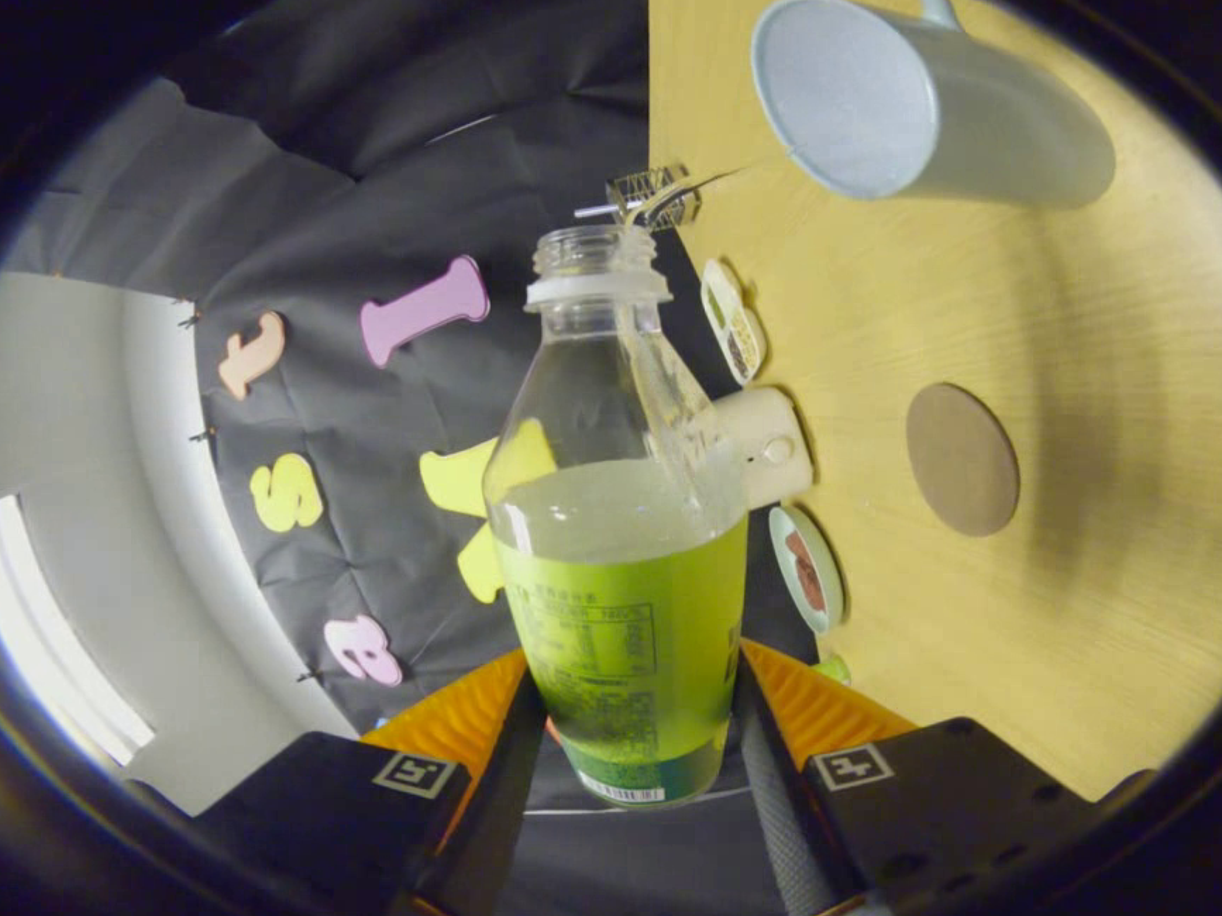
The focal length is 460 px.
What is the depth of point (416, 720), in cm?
8.2
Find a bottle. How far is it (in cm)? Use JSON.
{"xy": [611, 479], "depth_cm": 8.7}
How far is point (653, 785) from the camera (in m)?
0.106
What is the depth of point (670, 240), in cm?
67.1
